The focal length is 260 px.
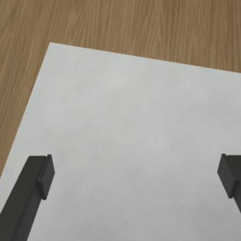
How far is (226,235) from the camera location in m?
0.176

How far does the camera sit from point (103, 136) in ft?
0.682

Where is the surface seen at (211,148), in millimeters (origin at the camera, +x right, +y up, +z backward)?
(71, -22, -196)

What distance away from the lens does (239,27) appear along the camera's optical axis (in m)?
0.321

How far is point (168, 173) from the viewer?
19.4 centimetres

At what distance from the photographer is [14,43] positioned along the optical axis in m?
0.345

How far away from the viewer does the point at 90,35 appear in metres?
0.338

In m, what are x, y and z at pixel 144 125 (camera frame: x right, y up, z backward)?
(0.020, -0.004, -0.208)

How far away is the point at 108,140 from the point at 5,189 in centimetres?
8.9

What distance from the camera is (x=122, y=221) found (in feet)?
0.611

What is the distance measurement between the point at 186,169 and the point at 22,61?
254 mm

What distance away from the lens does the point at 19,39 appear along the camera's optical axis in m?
0.346

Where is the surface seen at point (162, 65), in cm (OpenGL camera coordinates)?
(3.7, 4.9, -22.3)

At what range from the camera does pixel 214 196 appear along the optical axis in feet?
0.608

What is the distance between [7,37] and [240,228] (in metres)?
0.348
